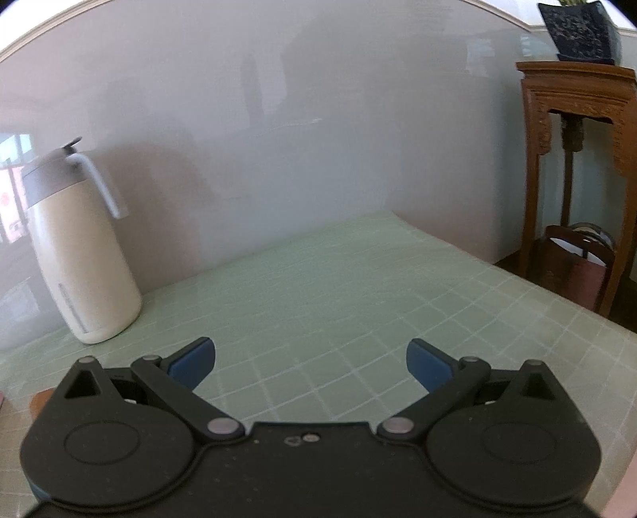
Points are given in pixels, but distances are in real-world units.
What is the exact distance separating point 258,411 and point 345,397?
0.069 metres

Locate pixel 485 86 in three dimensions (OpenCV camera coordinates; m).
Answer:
(0.442, -0.475, 0.551)

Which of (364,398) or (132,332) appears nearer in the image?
(364,398)

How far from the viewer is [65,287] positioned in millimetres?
282

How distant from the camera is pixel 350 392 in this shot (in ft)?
0.703

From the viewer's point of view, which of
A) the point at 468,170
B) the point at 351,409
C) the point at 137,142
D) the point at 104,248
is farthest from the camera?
the point at 468,170

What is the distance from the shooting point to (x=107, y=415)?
0.050 m

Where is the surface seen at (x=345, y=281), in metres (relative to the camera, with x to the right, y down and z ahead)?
(0.040, 0.011, 0.362)

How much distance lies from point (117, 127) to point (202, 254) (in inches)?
10.12

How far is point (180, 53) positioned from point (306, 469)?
1.683ft

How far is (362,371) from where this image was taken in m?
0.231

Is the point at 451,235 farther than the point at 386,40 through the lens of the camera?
Yes

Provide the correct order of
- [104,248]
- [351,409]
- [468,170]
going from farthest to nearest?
1. [468,170]
2. [104,248]
3. [351,409]

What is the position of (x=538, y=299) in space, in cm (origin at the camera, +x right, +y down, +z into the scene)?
(24.1, 2.9, 24.7)

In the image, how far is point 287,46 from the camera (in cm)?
38.6

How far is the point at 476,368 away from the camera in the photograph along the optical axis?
0.080 metres

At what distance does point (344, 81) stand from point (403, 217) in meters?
0.298

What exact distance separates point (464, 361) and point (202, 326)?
0.304 meters

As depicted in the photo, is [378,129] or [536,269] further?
[536,269]

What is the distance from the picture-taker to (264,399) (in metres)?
0.223

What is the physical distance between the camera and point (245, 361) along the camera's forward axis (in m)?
0.267

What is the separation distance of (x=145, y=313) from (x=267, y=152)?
12.23 inches

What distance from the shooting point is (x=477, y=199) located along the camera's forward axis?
2.171ft
